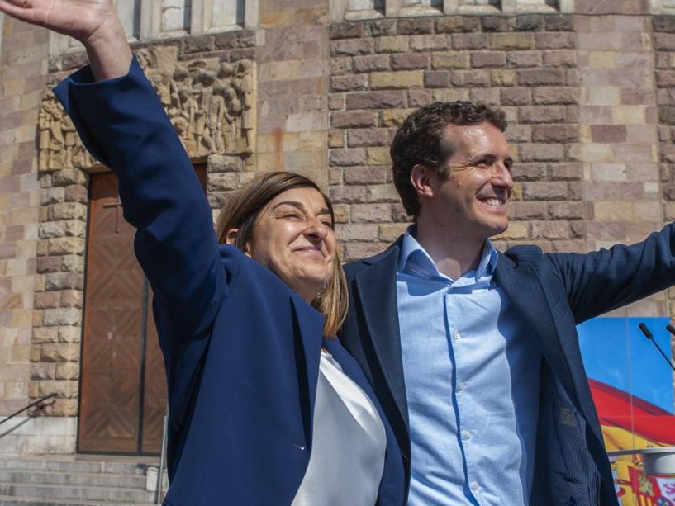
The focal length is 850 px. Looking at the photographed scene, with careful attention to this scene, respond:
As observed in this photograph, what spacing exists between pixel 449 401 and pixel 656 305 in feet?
27.3

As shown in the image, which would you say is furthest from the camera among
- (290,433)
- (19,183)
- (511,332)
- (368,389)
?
(19,183)

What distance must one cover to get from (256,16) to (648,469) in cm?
967

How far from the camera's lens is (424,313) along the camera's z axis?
204 centimetres

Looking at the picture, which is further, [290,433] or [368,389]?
[368,389]

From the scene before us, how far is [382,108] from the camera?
10552 mm

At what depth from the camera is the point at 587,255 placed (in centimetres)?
228

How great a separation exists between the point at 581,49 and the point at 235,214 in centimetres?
930

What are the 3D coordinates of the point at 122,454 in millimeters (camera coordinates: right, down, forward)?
(-2793, 2634, 11255)

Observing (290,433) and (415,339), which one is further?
(415,339)

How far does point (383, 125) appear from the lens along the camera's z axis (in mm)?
10503

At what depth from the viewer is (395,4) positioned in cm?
1077

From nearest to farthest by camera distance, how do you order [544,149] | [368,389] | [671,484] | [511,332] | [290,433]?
1. [290,433]
2. [368,389]
3. [511,332]
4. [671,484]
5. [544,149]

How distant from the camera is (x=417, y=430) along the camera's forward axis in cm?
190

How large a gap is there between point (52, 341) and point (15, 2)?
35.1 feet

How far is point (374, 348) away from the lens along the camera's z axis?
188 centimetres

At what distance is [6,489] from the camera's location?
10.0 m

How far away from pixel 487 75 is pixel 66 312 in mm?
6270

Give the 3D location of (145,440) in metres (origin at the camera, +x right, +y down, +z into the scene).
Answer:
(-2.50, 2.46, 11.27)

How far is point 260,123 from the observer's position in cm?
1102

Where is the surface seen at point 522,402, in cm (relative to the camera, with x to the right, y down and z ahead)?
(44, 36, 201)

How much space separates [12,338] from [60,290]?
96 cm

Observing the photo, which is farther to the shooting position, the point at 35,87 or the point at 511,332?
the point at 35,87
